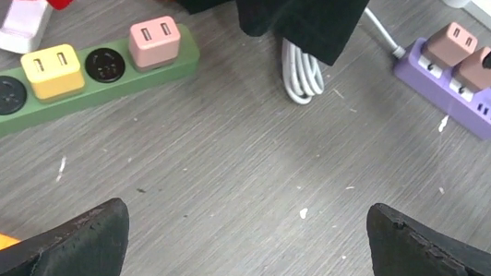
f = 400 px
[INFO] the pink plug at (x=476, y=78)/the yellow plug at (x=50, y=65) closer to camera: yellow plug
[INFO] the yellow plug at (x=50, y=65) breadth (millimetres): 39
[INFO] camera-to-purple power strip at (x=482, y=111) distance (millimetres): 492
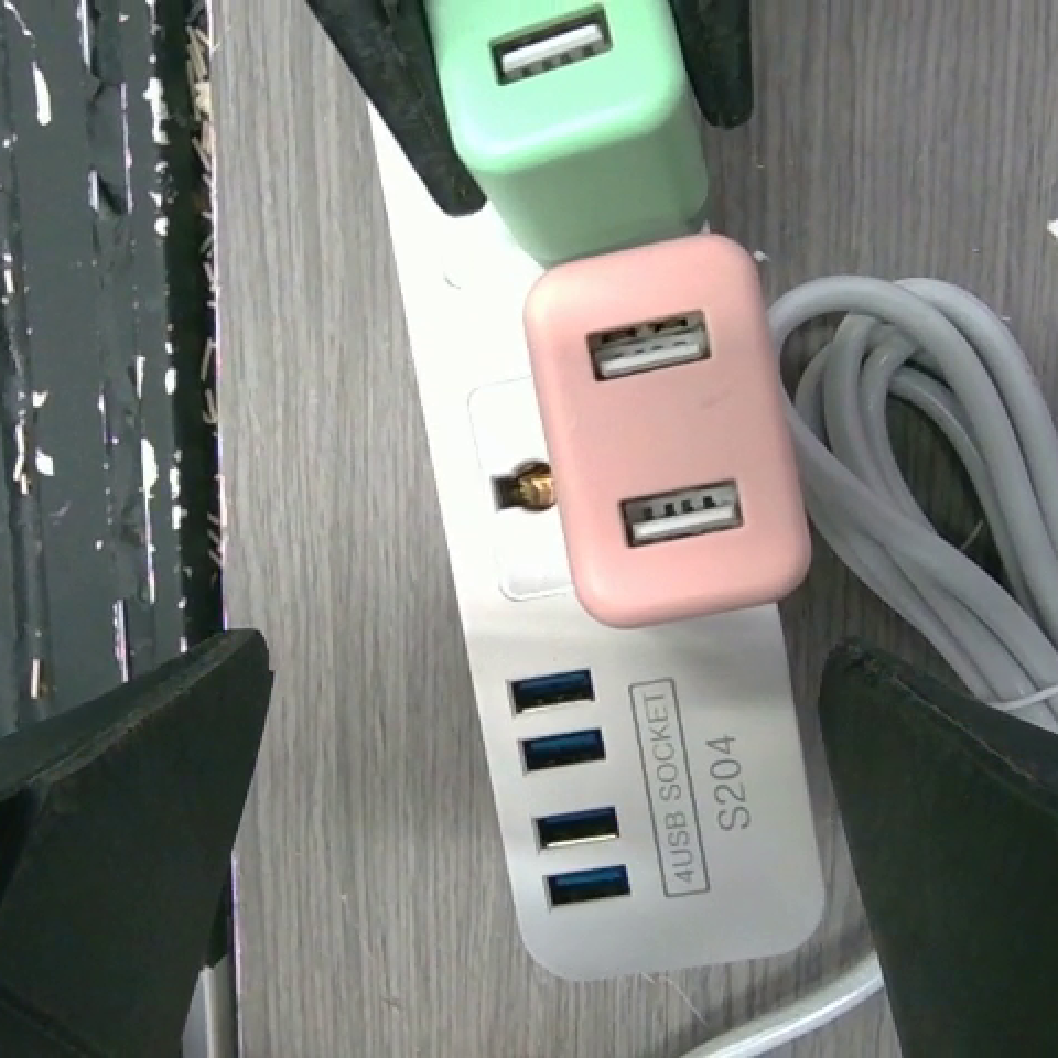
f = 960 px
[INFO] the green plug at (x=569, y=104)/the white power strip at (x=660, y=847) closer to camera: green plug
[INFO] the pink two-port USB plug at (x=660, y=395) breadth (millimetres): 25
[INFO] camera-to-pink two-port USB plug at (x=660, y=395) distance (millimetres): 100
